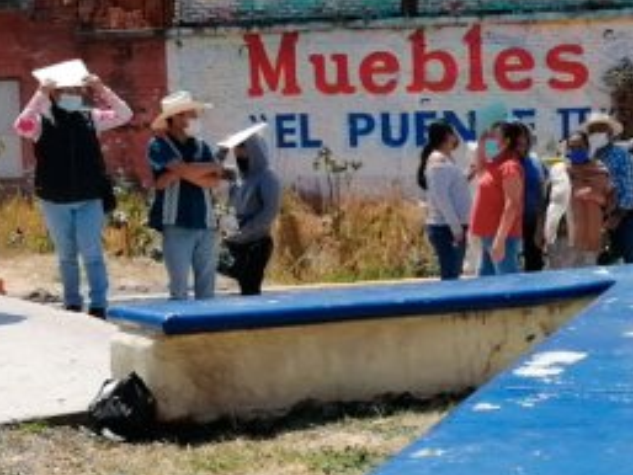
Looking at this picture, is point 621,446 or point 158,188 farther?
point 158,188

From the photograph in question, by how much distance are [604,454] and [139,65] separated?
72.3 ft

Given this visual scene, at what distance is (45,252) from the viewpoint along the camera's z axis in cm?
1822

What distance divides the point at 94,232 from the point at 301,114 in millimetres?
15160

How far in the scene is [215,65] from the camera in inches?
945

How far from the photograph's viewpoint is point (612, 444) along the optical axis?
10.5 ft

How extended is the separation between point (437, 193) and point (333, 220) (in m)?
6.69

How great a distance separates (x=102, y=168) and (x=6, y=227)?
10919mm

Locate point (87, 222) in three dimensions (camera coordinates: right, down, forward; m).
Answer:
(-1.37, -0.09, 8.55)

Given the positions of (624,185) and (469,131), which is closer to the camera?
(624,185)

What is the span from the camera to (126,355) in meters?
6.41

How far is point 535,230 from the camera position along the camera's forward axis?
10455 millimetres

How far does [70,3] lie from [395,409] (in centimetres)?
2009

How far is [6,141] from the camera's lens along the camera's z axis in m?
25.8

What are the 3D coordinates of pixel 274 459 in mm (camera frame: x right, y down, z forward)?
(-170, 909, 5761)

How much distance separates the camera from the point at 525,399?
371 cm

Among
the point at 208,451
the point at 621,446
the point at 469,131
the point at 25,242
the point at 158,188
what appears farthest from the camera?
the point at 469,131

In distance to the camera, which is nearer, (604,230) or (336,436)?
(336,436)

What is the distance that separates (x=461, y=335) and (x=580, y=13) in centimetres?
1580

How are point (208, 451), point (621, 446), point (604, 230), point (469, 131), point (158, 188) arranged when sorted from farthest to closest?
point (469, 131) → point (604, 230) → point (158, 188) → point (208, 451) → point (621, 446)

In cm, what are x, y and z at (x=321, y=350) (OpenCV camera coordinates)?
(2, 53, 661)

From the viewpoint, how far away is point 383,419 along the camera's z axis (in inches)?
253

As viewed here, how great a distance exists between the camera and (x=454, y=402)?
6.69 m
